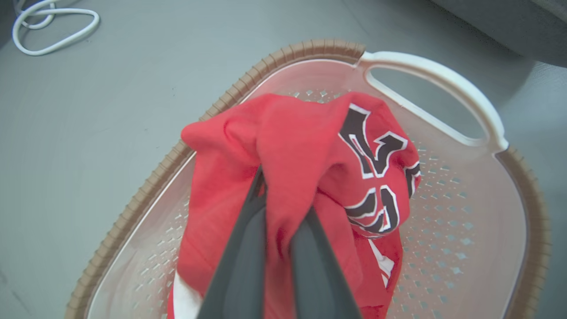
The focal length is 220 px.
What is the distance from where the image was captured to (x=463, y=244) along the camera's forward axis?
17.0 cm

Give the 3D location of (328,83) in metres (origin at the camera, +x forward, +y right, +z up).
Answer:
(0.178, 0.038, 0.057)

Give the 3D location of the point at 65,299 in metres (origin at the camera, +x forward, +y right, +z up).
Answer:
(0.259, -0.284, -0.191)

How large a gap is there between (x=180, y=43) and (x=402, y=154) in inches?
13.91

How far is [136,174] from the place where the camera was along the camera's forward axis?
293 mm

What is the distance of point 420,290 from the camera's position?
18.6 centimetres

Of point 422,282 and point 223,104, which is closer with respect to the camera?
point 223,104

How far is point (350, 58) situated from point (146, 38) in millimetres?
345

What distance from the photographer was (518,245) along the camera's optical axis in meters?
0.133

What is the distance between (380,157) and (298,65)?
0.295 feet

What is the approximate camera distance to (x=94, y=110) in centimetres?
31.3

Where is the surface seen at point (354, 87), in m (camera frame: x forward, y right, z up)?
(0.173, 0.057, 0.053)

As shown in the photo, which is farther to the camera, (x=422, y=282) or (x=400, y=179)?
(x=422, y=282)

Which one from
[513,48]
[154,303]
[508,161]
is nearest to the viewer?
[508,161]

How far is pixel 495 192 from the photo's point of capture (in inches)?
5.94

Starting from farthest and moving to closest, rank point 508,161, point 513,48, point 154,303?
point 513,48
point 154,303
point 508,161

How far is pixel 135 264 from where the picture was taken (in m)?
0.160

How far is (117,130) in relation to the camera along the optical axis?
307mm

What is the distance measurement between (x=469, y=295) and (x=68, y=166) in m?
0.472

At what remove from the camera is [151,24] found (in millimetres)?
344

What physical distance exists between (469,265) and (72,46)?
1.911 ft

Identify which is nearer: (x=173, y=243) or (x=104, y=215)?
(x=173, y=243)

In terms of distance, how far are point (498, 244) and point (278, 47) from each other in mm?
336
